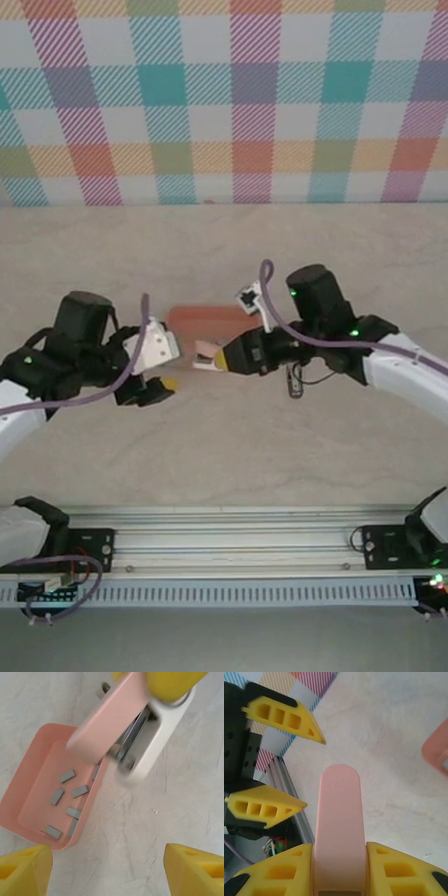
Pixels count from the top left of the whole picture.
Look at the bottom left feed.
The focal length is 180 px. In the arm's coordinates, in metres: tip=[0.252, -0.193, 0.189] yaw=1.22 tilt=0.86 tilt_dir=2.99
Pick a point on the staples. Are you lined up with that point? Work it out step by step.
Staples: at (80, 791)
Spot straight below the gripper: (136, 856)
Offset right in the image ≈ -0.081 m
Offset up in the image ≈ 0.097 m
Image right, in the arm's axes = (cos(yaw), sin(yaw)) = (cos(1.22), sin(1.22)) = (0.344, 0.939)
Image up, in the arm's axes = (-sin(yaw), cos(yaw)) = (-0.939, 0.344)
Move = offset right × image right + offset up × image up = -0.081 × (0.344, 0.939) + 0.097 × (-0.939, 0.344) = (-0.119, -0.043) m
Target = tip + move = (0.252, -0.193) + (-0.119, -0.043) = (0.133, -0.236) m
Length of the move = √((-0.119)² + (-0.043)²) = 0.127 m
Lined up (within 0.02 m)? 0.127 ≥ 0.02, so no
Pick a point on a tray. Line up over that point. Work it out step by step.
Tray: at (21, 798)
Spot straight below the gripper: (136, 856)
Offset right in the image ≈ -0.182 m
Offset up in the image ≈ 0.091 m
Image right, in the arm's axes = (cos(yaw), sin(yaw)) = (cos(1.22), sin(1.22)) = (0.344, 0.939)
Image up, in the arm's axes = (-sin(yaw), cos(yaw)) = (-0.939, 0.344)
Move = offset right × image right + offset up × image up = -0.182 × (0.344, 0.939) + 0.091 × (-0.939, 0.344) = (-0.148, -0.140) m
Target = tip + move = (0.252, -0.193) + (-0.148, -0.140) = (0.104, -0.333) m
Length of the move = √((-0.148)² + (-0.140)²) = 0.204 m
Lined up to begin with (within 0.02 m)? 0.204 ≥ 0.02, so no
